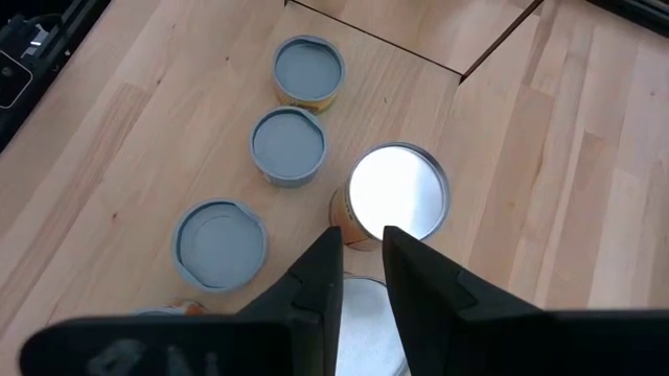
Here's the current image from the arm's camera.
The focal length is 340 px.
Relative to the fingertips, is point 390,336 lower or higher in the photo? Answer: Lower
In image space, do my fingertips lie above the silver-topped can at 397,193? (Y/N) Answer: N
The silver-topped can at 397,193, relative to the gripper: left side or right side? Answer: Right
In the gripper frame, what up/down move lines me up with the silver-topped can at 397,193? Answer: 2.5 centimeters down
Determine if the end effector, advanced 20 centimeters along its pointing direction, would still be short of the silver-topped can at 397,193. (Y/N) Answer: N
